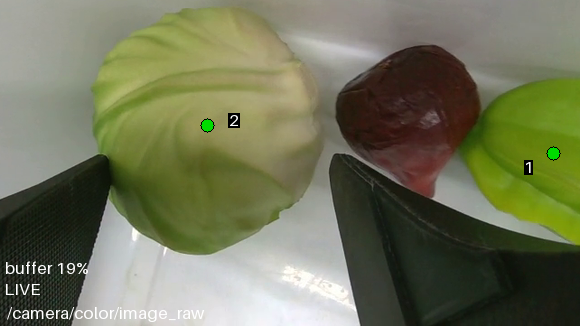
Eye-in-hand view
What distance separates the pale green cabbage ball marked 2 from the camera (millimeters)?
Estimated at 129mm.
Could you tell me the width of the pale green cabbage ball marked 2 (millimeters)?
It measures about 81mm.
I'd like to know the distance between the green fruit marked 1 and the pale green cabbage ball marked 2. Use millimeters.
Somewhere around 107mm.
